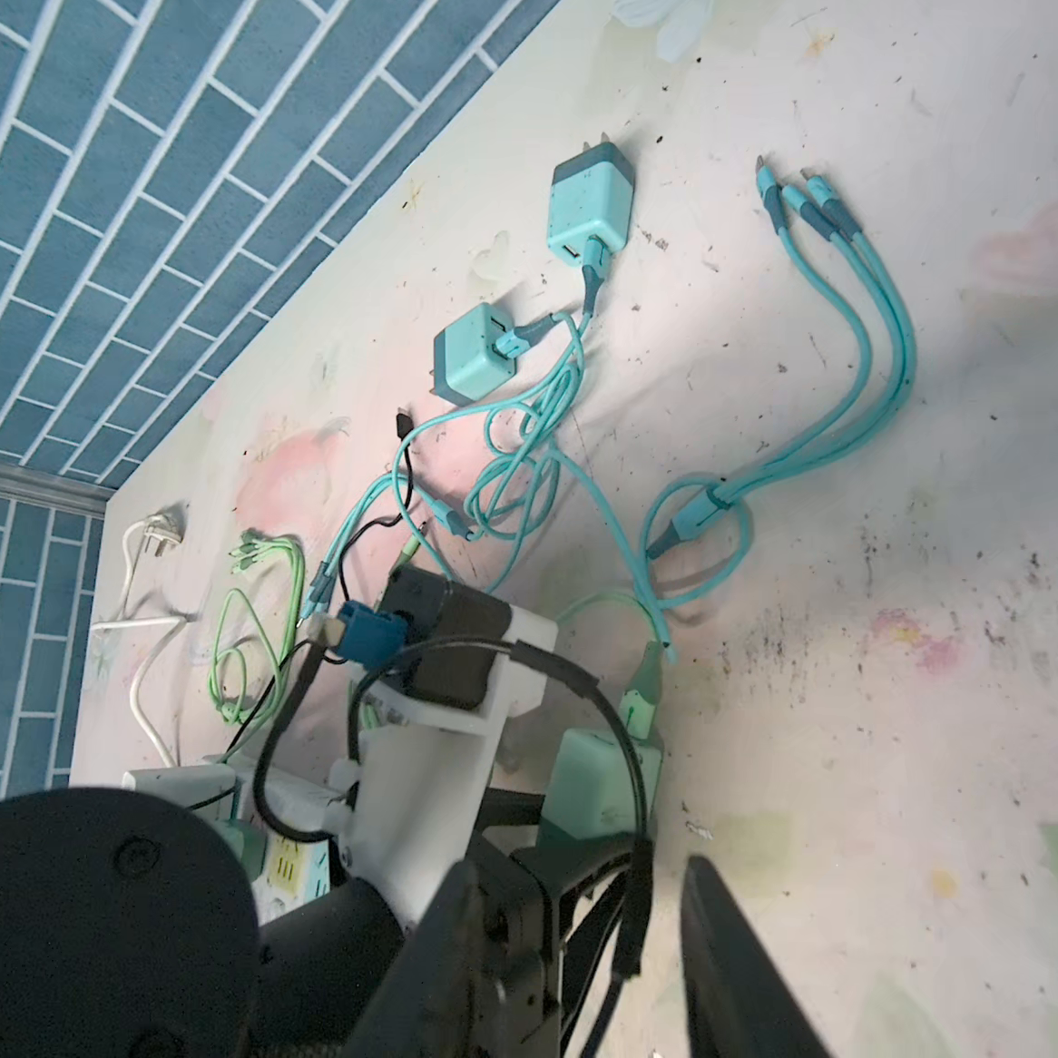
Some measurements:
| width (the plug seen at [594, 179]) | 43mm. |
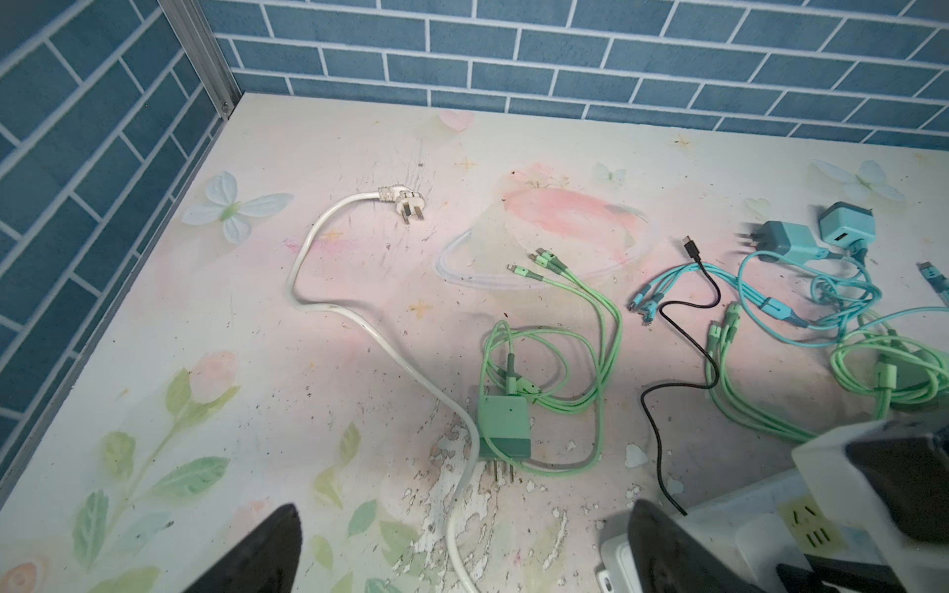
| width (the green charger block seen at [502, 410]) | 41mm. |
